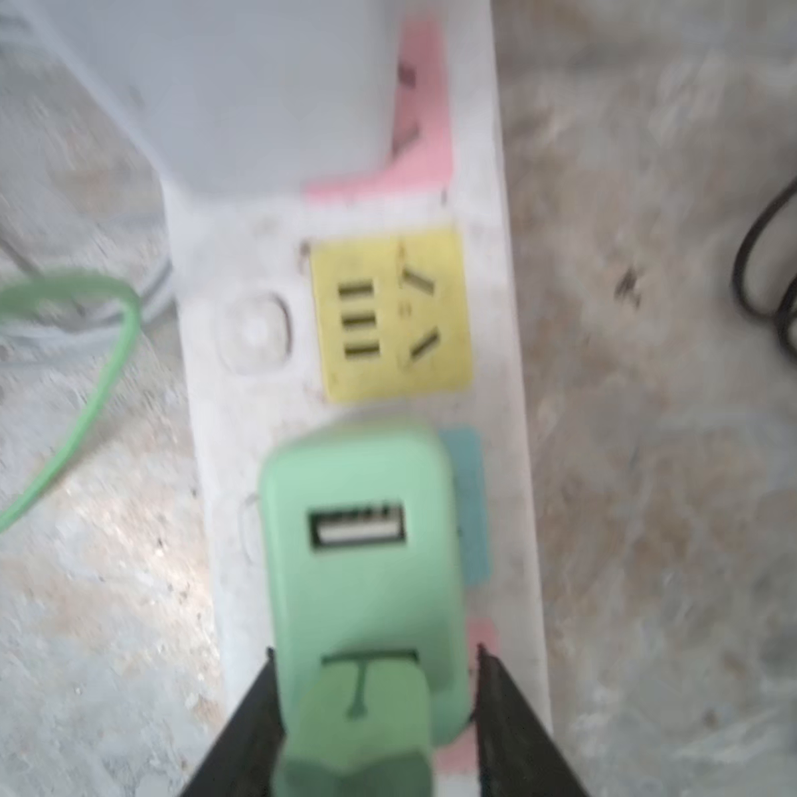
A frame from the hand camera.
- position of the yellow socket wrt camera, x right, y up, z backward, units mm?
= (2, 24, -101)
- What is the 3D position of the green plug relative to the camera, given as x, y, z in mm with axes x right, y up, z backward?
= (-2, -15, -57)
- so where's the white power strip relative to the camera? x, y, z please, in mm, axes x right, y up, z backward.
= (-40, 9, -104)
